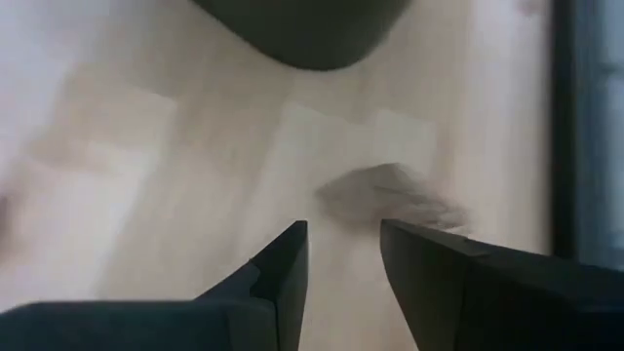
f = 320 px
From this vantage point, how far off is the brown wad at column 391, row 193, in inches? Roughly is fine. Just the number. 5
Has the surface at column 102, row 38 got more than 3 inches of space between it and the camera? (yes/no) yes
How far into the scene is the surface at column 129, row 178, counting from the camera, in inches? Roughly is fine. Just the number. 5
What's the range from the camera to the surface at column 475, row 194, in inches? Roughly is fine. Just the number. 6
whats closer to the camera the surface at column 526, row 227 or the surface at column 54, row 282 surface at column 54, row 282
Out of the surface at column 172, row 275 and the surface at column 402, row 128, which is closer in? surface at column 172, row 275
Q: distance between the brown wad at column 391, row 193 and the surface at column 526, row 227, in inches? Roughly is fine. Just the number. 3
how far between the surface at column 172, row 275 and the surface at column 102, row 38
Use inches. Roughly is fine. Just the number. 4
